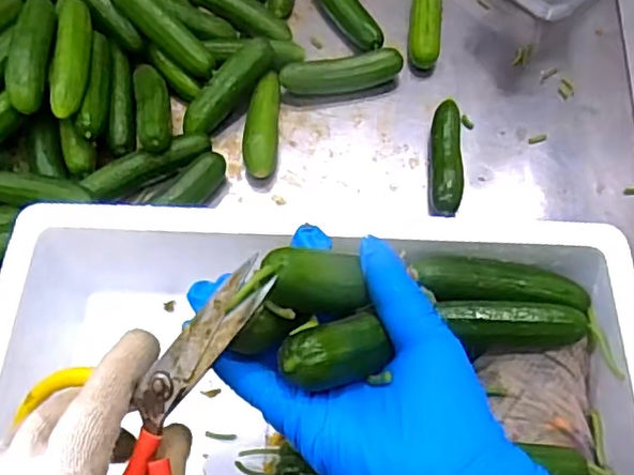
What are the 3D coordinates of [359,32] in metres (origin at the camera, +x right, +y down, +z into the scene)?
(0.042, -0.205, 0.640)

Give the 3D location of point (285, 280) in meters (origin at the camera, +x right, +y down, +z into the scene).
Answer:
(-0.013, 0.018, 0.271)

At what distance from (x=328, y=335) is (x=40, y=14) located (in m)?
0.443

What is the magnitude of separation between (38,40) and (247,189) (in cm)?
22.3

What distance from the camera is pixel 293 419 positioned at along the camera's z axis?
28.9cm

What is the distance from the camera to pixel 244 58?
1.952ft

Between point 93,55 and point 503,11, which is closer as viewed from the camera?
point 93,55

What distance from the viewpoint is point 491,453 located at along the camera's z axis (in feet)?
0.905

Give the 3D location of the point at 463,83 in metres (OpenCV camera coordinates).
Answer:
(0.147, -0.154, 0.642)

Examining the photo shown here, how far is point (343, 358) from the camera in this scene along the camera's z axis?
11.49 inches

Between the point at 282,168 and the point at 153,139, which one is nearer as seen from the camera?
the point at 153,139

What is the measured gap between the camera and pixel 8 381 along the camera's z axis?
1.300ft

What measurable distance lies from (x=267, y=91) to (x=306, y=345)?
369 mm

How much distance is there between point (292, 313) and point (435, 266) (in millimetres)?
177

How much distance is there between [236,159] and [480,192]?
0.229m

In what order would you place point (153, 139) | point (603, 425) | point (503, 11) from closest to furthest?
1. point (603, 425)
2. point (153, 139)
3. point (503, 11)

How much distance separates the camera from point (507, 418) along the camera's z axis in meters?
0.422

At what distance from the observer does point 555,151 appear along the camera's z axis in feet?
1.990

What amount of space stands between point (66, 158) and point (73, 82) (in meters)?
0.069

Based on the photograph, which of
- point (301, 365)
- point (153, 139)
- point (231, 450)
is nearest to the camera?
point (301, 365)

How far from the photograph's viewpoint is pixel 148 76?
23.84 inches

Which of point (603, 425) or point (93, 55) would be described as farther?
point (93, 55)

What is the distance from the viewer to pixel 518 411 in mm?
422
